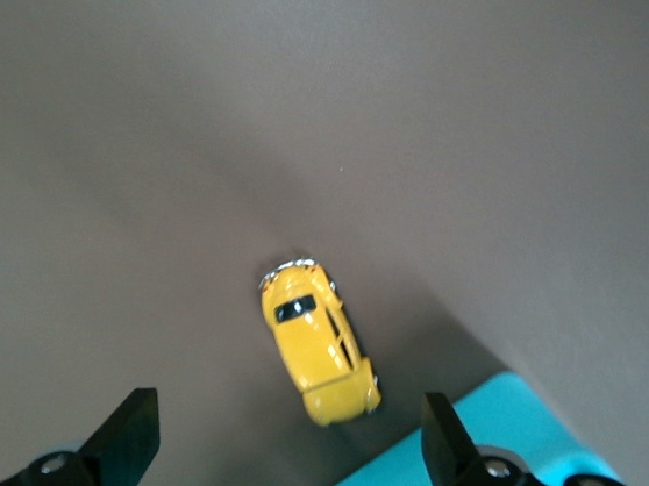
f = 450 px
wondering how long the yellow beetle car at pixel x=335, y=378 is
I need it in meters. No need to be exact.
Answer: 0.10m
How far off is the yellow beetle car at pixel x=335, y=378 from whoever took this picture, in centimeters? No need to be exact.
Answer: 27cm
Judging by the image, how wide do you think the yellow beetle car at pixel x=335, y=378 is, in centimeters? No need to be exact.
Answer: 4cm
